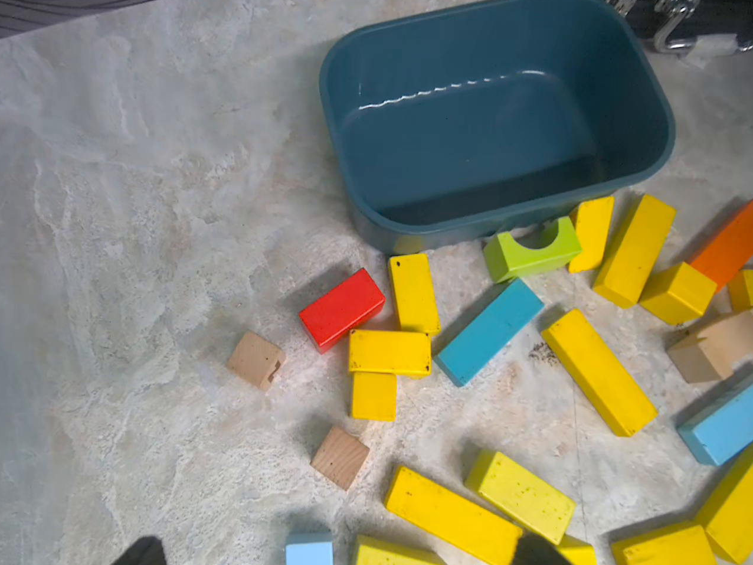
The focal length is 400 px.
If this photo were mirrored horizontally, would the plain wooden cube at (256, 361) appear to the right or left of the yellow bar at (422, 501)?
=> right
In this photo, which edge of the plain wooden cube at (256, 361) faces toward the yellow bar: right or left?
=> right
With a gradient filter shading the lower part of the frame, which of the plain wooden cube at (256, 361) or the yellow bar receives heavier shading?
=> the yellow bar
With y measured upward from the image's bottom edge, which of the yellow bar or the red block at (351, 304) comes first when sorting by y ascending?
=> the yellow bar
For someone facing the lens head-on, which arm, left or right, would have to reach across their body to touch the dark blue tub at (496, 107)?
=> right
